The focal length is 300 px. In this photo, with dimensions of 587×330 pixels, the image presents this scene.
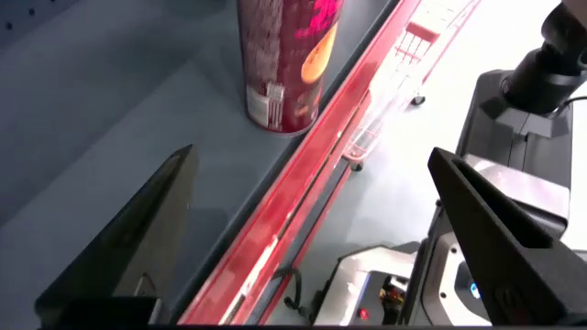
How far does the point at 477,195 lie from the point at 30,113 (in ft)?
1.122

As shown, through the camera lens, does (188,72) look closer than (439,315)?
Yes

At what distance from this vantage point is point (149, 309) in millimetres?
64

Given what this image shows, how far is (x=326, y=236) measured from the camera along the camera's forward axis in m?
1.156

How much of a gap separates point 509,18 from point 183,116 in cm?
226.5

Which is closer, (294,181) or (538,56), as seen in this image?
(294,181)

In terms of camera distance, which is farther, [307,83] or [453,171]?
[307,83]

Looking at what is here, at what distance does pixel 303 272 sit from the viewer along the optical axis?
107.8cm

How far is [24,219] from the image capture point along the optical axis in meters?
0.223

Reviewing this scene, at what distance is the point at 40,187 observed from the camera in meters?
0.235

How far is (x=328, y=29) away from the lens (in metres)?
0.194

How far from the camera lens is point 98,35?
0.313 meters

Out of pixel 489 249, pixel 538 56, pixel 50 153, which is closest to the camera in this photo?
pixel 489 249

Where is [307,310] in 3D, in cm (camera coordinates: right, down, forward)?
(5.0, 45.4, 99.0)

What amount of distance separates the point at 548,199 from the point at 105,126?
546mm

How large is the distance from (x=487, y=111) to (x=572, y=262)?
48.5cm

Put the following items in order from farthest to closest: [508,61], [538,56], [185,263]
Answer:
[508,61] > [538,56] > [185,263]

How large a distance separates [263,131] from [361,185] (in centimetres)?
106.0

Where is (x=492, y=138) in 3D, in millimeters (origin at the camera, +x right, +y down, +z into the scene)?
(305, -52, 457)

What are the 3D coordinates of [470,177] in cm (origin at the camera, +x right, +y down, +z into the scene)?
(6.5, 0.2, 11.0)

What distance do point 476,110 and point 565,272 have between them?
19.24 inches

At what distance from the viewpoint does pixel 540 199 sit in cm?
41.0

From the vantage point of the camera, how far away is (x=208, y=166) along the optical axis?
25.3 centimetres
